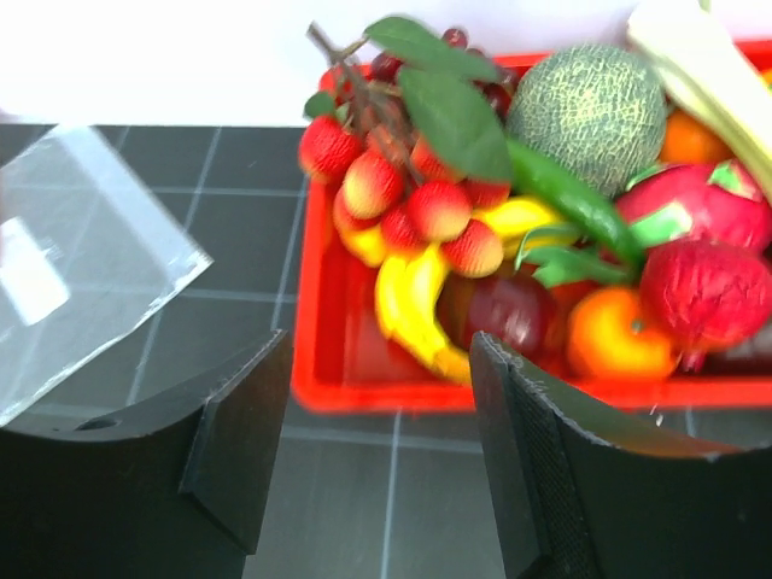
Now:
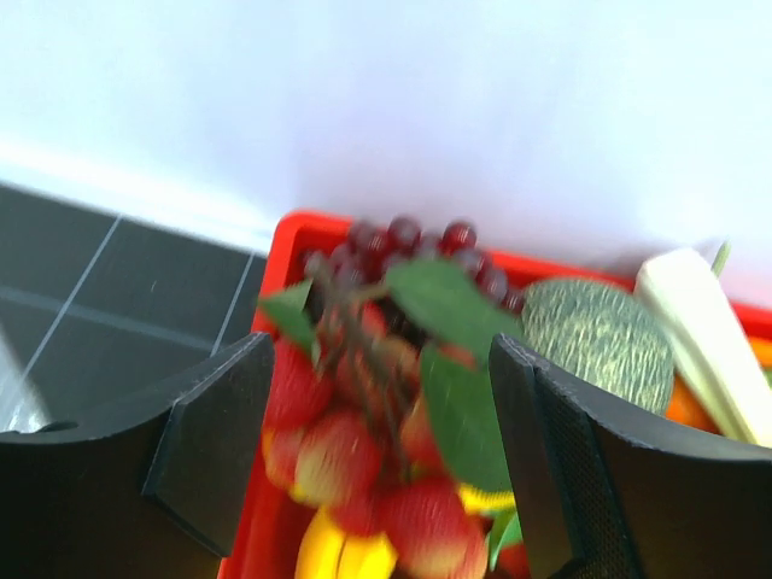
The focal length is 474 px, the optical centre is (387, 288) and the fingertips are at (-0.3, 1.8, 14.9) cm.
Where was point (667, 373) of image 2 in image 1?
[648, 90]
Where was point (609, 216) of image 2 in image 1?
out of view
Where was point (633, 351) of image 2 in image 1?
[607, 77]
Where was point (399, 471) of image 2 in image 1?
[416, 182]
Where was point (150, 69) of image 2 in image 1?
out of view
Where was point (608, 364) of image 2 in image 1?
[585, 93]
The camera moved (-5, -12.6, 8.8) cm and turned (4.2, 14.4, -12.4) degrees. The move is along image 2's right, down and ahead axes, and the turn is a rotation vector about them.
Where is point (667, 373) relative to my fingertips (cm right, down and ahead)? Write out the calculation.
In image 1: (648, 90)
Lens distortion: small
Corrected for the turn = (648, 90) rotated by (-4.2, -14.4, 12.4) degrees = (533, 188)
Shift in y = 188 - 373 = -185 px
Pixels from centre = 188 - 288 = -100 px
Depth = (focal length * move down - pixels from centre * move ahead) / shift = (474 * (-12.6) - (-100) * 8.8) / (-185) = (-5972.4 - (-880)) / (-185) = -5092.4 / (-185) = 27.5 cm
Right of the camera ~ 16.4 cm
Down from the camera ~ 5.0 cm
Offset = (right, down, depth) - fingertips = (16.4, 5.0, 27.5) - (-0.3, 1.8, 14.9) = (16.7, 3.2, 12.6) cm
Between the fingers? no
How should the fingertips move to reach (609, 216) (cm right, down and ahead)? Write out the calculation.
In image 1: out of view, so can't triangulate
Estimated depth ~ 30.9 cm
Right of the camera ~ 14.6 cm
Down from the camera ~ -4.8 cm
Offset = (right, down, depth) - fingertips = (14.6, -4.8, 30.9) - (-0.3, 1.8, 14.9) = (14.9, -6.6, 16.0) cm
Between the fingers? no
